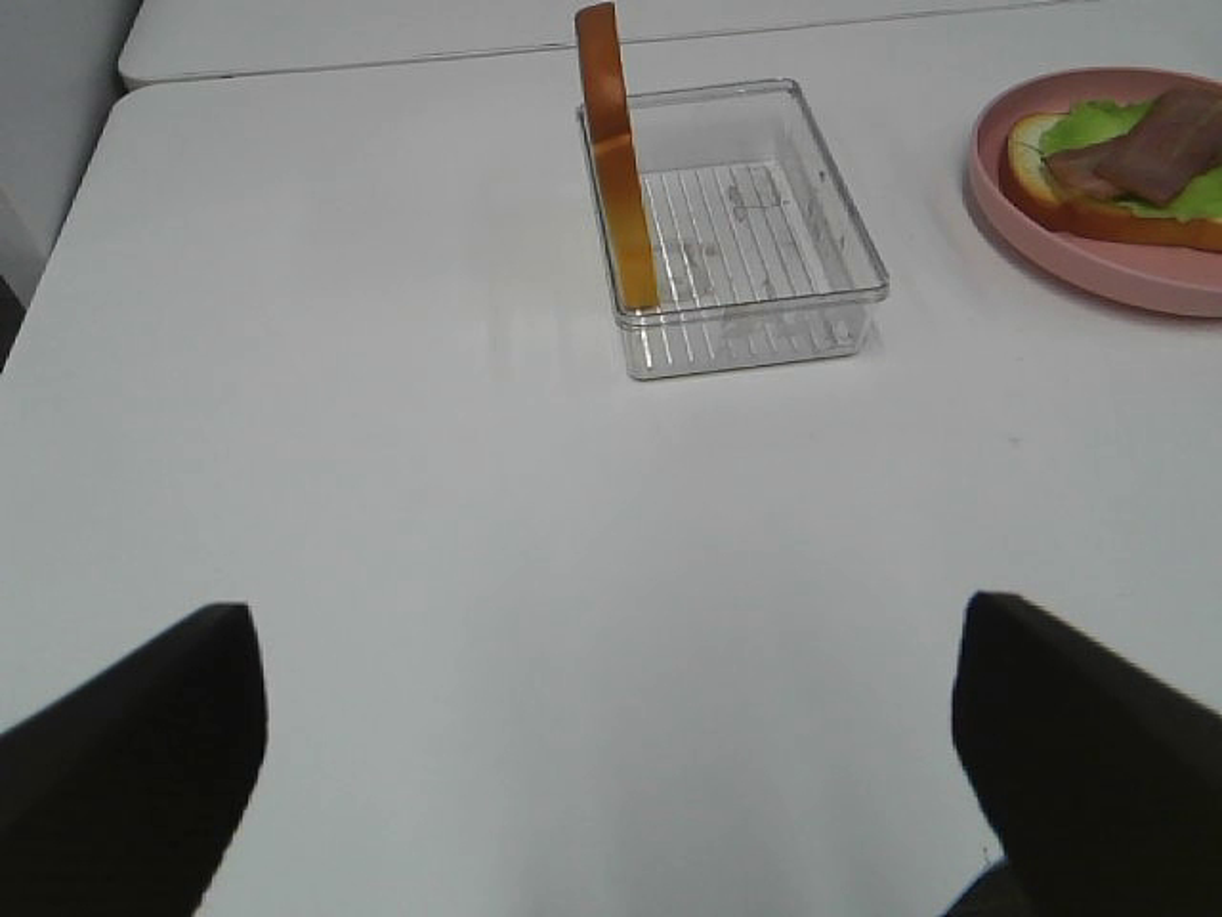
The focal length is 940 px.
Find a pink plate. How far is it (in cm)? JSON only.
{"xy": [1159, 277], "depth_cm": 48.1}
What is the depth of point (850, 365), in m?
0.487
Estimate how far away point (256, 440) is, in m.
0.467
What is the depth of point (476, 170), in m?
0.607
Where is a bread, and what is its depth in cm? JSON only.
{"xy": [1062, 211], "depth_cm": 52.8}
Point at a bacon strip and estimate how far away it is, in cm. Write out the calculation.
Pixel: (1173, 144)
Edges: (1143, 119), (1200, 172)
Span in pixels = sqrt((1200 - 1143)**2 + (172 - 119)**2) = 78 px
Real span ~ 4.2 cm
Distance = focal length * real span / span in pixels = 940 * 4.2 / 78 = 50.6 cm
